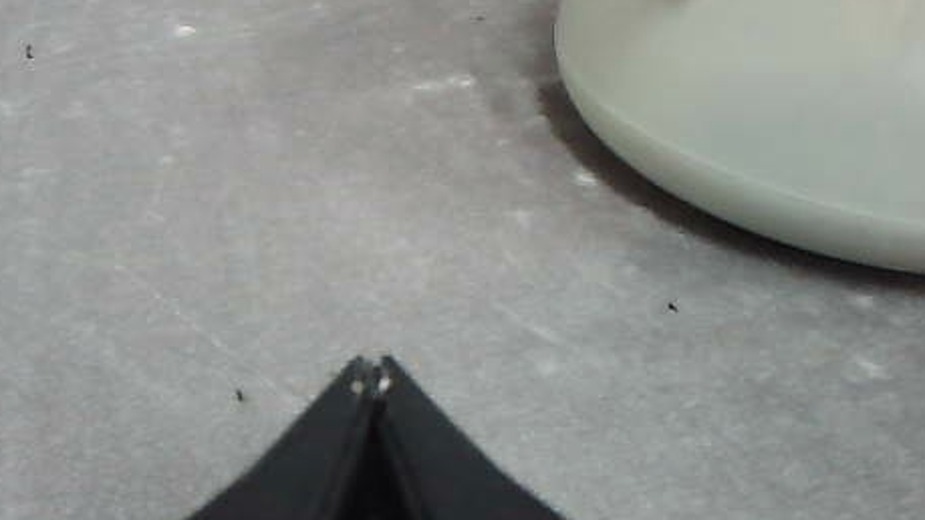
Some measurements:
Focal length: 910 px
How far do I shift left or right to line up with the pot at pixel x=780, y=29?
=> It's 0.124 metres to the right.
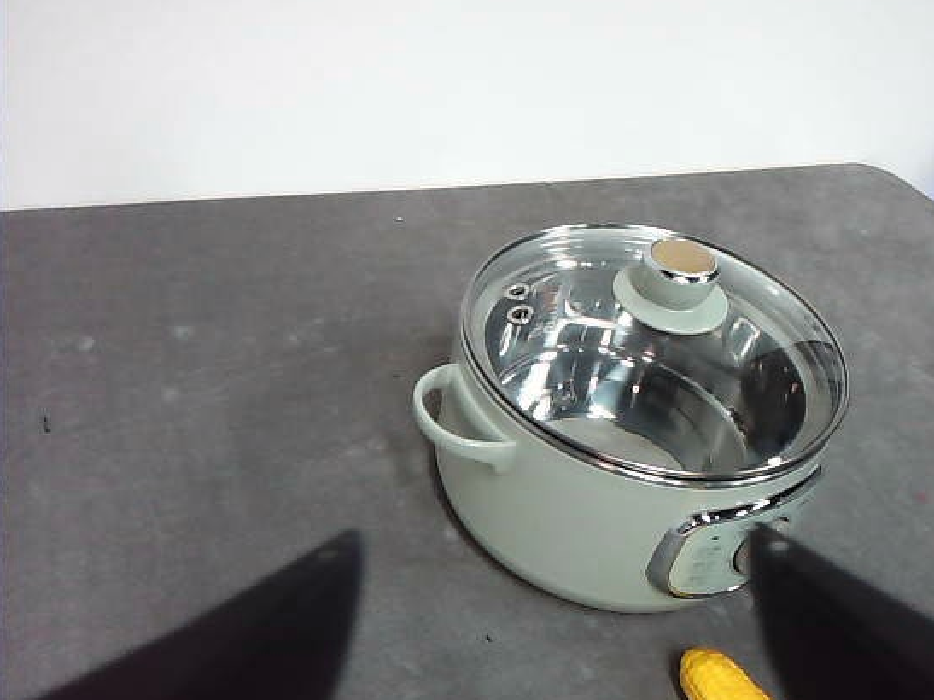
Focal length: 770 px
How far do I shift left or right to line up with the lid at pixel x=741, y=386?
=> It's 0.134 metres to the right.
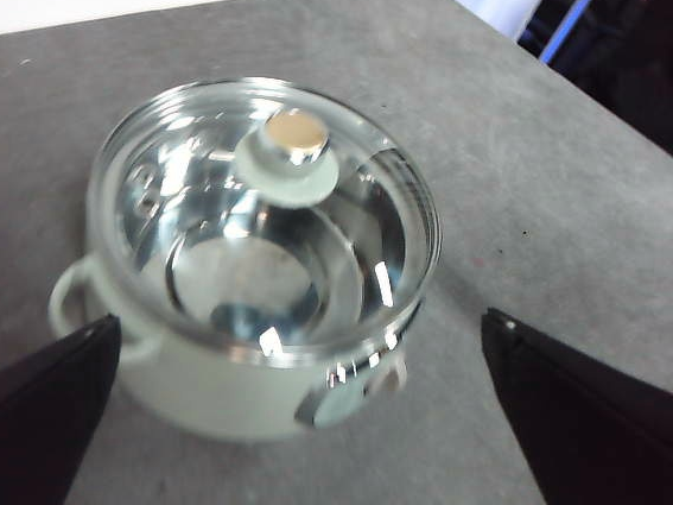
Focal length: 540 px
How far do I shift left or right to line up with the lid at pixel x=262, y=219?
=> It's 0.036 metres to the left.
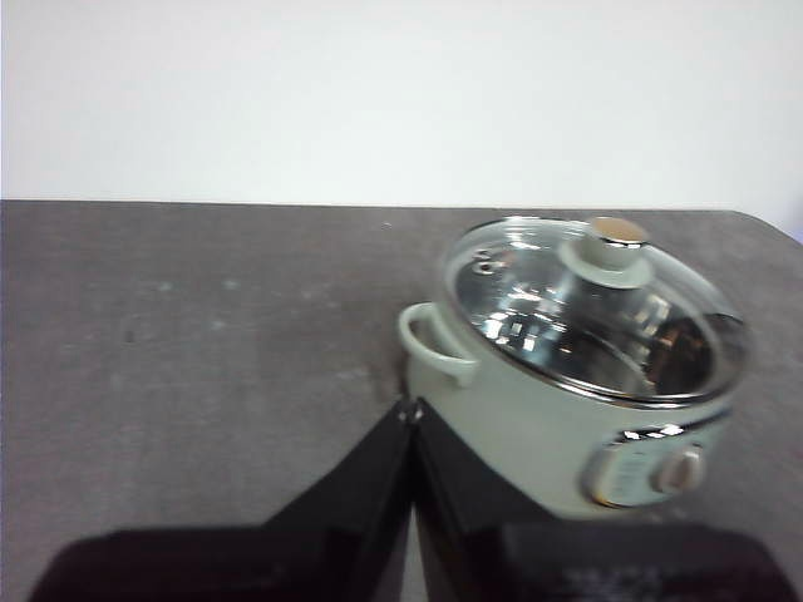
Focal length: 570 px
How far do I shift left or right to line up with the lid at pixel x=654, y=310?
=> It's 0.216 metres to the right.
